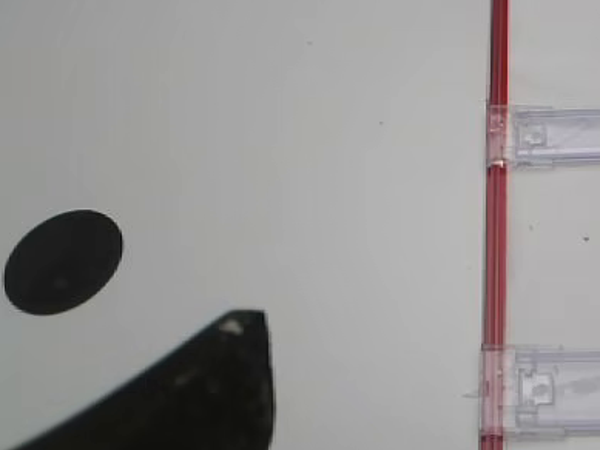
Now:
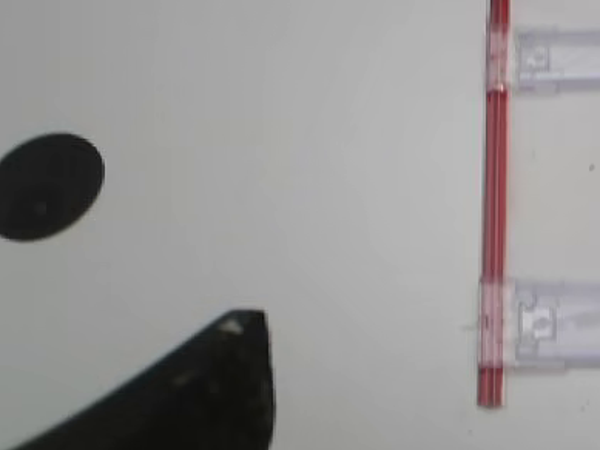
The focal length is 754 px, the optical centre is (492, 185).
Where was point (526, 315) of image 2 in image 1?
[526, 381]
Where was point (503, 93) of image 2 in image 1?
[502, 167]
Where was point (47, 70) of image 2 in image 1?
[71, 155]
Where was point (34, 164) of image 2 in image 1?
[55, 242]
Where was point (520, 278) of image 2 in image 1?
[520, 345]
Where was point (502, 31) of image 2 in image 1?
[500, 111]
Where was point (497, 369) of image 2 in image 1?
[498, 436]
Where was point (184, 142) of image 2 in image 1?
[198, 220]
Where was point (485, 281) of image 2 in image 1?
[485, 348]
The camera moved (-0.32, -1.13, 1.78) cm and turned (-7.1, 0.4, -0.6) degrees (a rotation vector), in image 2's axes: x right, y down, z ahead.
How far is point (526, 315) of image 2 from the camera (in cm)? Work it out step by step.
Match in image 1: (526, 381)
Lens distortion: small
Corrected for the turn = (526, 381) rotated by (7.1, -0.4, 0.6) degrees = (518, 284)
Parallax in y = 284 - 315 = -31 px
Pixels from centre = 284 - 185 = 99 px
Depth = (focal length * move down - pixels from centre * move ahead) / parallax = (754 * (-1.13) - 99 * 1.78) / (-31) = (-852.02 - 176.22) / (-31) = -1028.24 / (-31) = 33.2 cm
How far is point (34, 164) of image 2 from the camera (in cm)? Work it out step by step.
Match in image 1: (55, 242)
Lens distortion: small
Corrected for the turn = (55, 242) rotated by (7.1, -0.4, 0.6) degrees = (48, 144)
Parallax in y = 144 - 164 = -20 px
Pixels from centre = 144 - 185 = -41 px
Depth = (focal length * move down - pixels from centre * move ahead) / parallax = (754 * (-1.13) - (-41) * 1.78) / (-20) = (-852.02 - (-72.98)) / (-20) = -779.04 / (-20) = 39.0 cm
